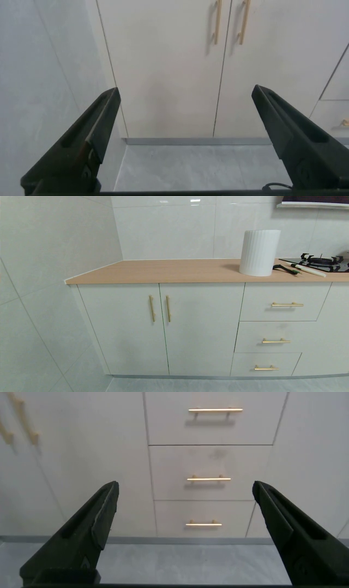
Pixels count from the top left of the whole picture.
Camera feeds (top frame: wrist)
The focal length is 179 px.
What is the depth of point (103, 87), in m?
0.65
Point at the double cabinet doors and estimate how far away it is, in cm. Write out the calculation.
Location: (229, 64)
Endpoints: (113, 68), (333, 68)
Apparent size = 333 - 113 = 220 px
Actual size ≈ 79.5 cm
Distance from the camera = focal length * actual size / apparent size = 179 * 79.5 / 220 = 64.7 cm
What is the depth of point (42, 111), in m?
0.39
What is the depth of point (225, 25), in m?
0.55
